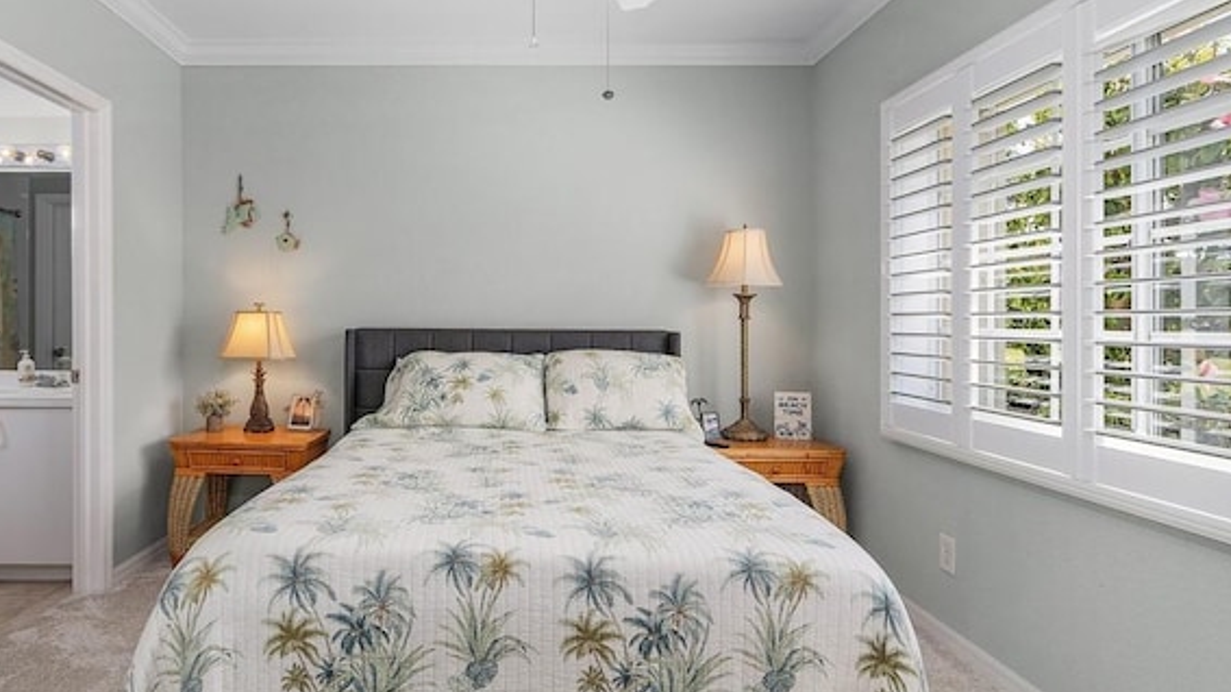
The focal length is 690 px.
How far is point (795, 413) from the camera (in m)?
3.615
